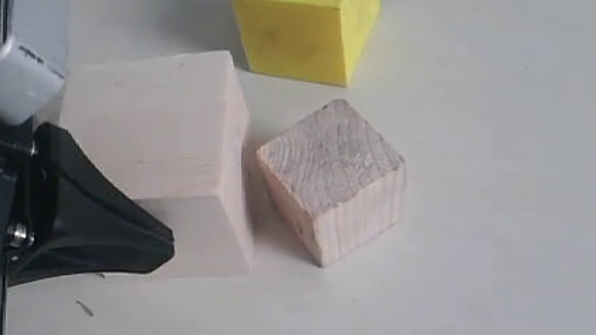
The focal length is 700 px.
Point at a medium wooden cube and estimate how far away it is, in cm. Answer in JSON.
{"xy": [332, 179], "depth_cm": 31.2}
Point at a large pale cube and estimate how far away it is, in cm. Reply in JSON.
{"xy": [155, 121], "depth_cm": 31.3}
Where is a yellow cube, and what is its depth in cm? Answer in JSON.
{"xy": [304, 9], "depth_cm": 35.4}
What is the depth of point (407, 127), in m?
0.373
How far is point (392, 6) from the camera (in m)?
0.414
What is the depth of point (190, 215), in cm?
31.0
